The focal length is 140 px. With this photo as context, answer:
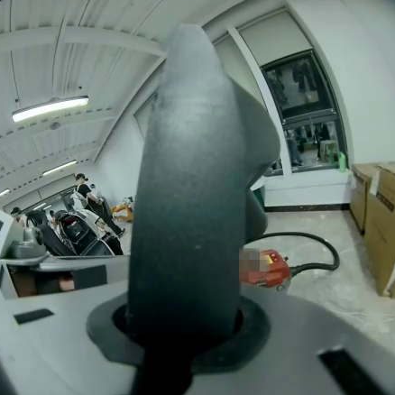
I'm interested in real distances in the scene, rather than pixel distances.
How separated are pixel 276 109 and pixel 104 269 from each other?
1.910 meters

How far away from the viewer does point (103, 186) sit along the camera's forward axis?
4751mm

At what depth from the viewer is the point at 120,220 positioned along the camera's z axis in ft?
12.377

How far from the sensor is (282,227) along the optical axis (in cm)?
141.4

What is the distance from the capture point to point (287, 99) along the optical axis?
4.468 ft

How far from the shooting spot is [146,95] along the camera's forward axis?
7.168 feet

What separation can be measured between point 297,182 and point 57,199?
6.917m

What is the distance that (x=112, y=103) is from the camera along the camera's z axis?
2.284 m

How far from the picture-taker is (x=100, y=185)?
466.2cm

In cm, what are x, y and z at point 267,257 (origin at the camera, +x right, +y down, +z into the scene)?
(36.4, 30.2, 63.3)

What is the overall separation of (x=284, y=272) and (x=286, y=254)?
0.639 metres

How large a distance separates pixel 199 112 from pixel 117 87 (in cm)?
309.8

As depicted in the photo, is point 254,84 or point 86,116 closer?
point 254,84

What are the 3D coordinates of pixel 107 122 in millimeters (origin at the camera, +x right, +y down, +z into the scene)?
(-2300, -2026, 2885)

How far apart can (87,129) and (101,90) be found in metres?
1.458

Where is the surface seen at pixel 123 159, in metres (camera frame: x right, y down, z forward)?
(-2.078, -1.084, 3.447)

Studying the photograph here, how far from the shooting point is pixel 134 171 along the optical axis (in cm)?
330.8

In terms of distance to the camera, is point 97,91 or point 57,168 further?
point 57,168

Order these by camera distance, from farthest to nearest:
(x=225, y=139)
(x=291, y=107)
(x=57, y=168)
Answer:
(x=57, y=168)
(x=291, y=107)
(x=225, y=139)

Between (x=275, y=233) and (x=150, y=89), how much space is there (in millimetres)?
3019

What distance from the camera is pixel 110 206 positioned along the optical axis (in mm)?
4870

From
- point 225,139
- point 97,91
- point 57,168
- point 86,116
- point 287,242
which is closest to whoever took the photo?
point 225,139

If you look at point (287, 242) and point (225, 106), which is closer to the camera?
point (225, 106)
